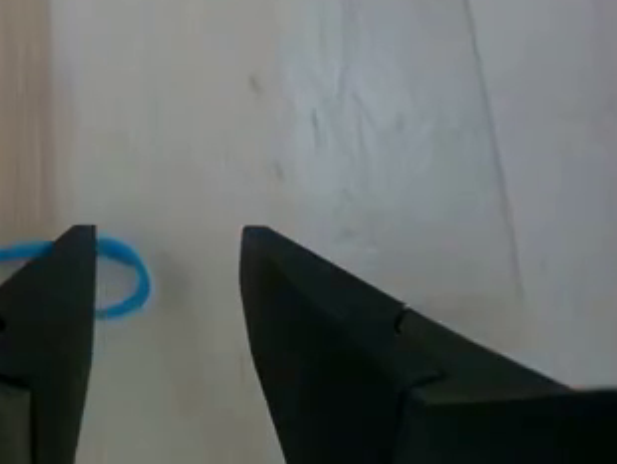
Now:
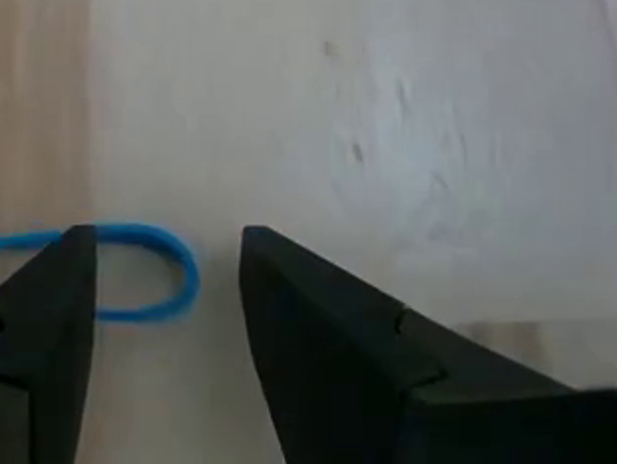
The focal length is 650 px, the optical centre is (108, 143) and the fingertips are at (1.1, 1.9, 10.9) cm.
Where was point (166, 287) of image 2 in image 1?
[123, 287]
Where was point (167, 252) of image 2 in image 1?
[119, 258]
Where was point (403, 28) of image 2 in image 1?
[315, 63]
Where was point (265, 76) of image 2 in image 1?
[202, 107]
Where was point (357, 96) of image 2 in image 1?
[278, 122]
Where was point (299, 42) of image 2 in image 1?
[230, 77]
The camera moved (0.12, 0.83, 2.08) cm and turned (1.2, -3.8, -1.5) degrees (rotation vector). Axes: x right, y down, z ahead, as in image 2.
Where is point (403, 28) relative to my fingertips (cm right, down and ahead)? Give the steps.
Match in image 1: (315, 63)
Lens distortion: small
Corrected for the turn = (315, 63) rotated by (-1.2, 3.8, 1.5) degrees = (365, 81)
Parallax in y = 81 - 28 = 53 px
Pixels from centre = 81 - 143 = -62 px
Depth = (focal length · move down - pixels from centre · move ahead) / parallax = (650 · 0.83 - (-62) · 2.08) / 53 = (539.5 - (-128.96)) / 53 = 668.46 / 53 = 12.6 cm
Right of the camera = (x - centre x) · depth / focal length = (403 - 108) · 12.6 / 650 = 5.7 cm
Down from the camera = (y - centre y) · depth / focal length = (28 - 143) · 12.6 / 650 = -2.2 cm
Offset = (right, down, depth) - fingertips = (5.7, -2.2, 12.6) - (1.1, 1.9, 10.9) = (4.6, -4.1, 1.7) cm
Between the fingers? no
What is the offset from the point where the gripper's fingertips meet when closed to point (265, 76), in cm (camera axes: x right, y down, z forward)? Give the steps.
Match in image 1: (202, 107)
Lens distortion: small
Corrected for the turn = (202, 107) rotated by (-1.2, 3.8, 1.5) degrees = (247, 123)
Parallax in y = 123 - 76 = 47 px
Pixels from centre = 123 - 143 = -20 px
Depth = (focal length · move down - pixels from centre · move ahead) / parallax = (650 · 0.83 - (-20) · 2.08) / 47 = (539.5 - (-41.6)) / 47 = 581.1 / 47 = 12.4 cm
Right of the camera = (x - centre x) · depth / focal length = (265 - 108) · 12.4 / 650 = 3.0 cm
Down from the camera = (y - centre y) · depth / focal length = (76 - 143) · 12.4 / 650 = -1.3 cm
Offset = (right, down, depth) - fingertips = (3.0, -1.3, 12.4) - (1.1, 1.9, 10.9) = (1.9, -3.2, 1.5) cm
Between the fingers? no
